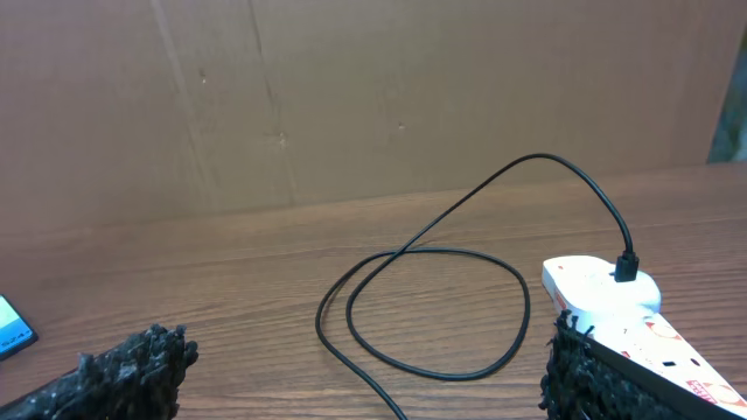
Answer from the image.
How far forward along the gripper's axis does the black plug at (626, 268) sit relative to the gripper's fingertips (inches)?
6.6 inches
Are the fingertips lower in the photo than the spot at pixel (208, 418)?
no
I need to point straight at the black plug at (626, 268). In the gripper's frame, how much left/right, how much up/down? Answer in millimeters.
right 190 millimeters, down 87 millimeters
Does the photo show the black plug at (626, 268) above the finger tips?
yes
